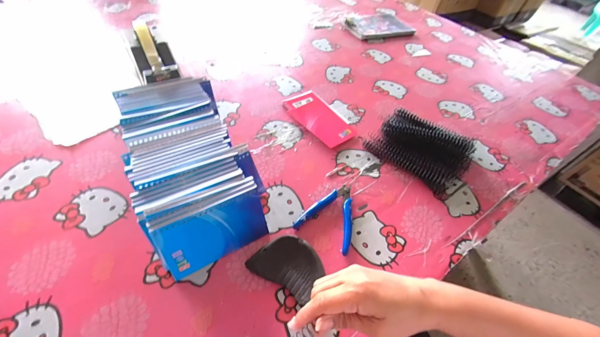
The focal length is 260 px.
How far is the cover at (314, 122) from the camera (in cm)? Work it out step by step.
Opposite edges: (293, 96), (345, 141)
True size ≈ 14.4 cm
Size in the image = √((345 - 293)² + (141 - 96)²) = 69 px
Depth = focal length × true size / size in the image = 260 × 14.4 / 69 = 54.3 cm
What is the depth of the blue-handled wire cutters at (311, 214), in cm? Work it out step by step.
Opposite edges: (344, 184), (344, 256)
True size ≈ 11.0 cm
Size in the image = 256 - 184 = 72 px
Depth = focal length × true size / size in the image = 260 × 11.0 / 72 = 39.7 cm
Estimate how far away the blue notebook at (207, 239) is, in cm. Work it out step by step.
Opposite edges: (159, 255), (263, 213)
True size ≈ 14.4 cm
Size in the image = √((263 - 159)² + (255 - 213)²) = 112 px
Depth = focal length × true size / size in the image = 260 × 14.4 / 112 = 33.4 cm
